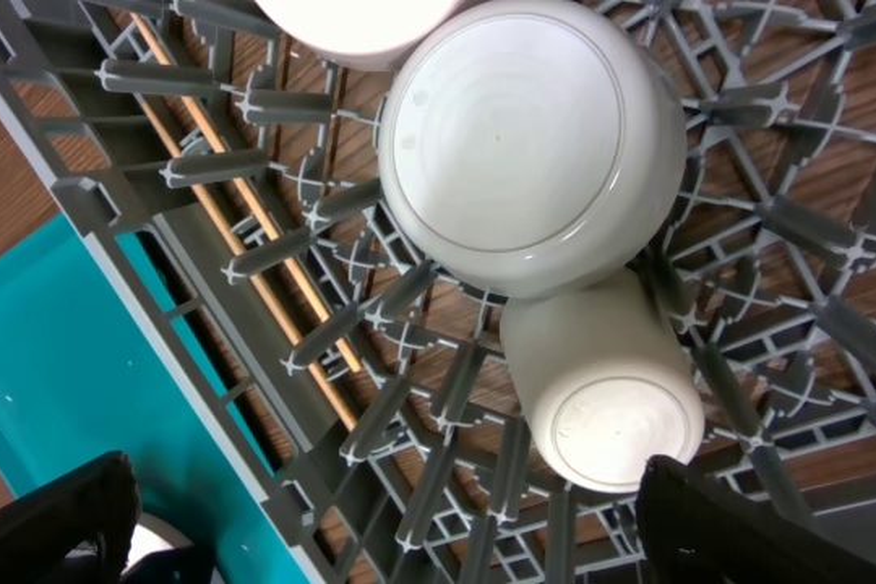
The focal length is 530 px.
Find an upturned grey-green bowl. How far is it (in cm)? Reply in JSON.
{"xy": [528, 140], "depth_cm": 17.1}
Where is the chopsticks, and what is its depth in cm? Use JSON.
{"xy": [257, 208], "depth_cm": 29.8}
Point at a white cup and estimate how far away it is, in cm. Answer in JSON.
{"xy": [609, 406], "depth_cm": 17.4}
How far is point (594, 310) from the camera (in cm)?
19.1
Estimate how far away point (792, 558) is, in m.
0.061
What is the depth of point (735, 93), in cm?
21.5
